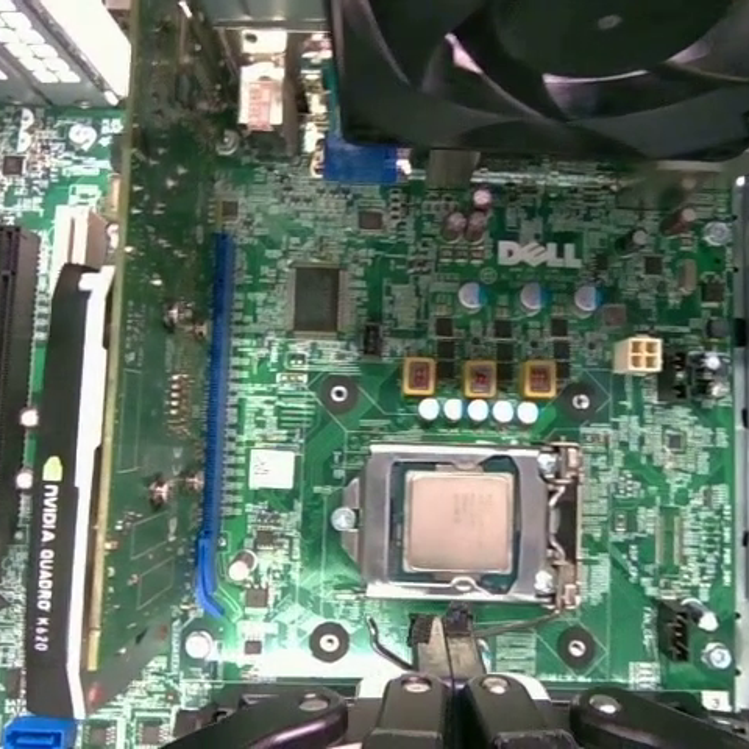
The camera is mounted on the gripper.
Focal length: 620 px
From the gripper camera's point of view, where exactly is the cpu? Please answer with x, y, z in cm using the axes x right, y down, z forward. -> [1.7, 4.2, 18.4]
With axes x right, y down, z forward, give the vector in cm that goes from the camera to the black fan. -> [3.7, -5.7, 11.3]
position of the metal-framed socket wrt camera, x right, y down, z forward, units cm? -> [4.8, 4.3, 18.8]
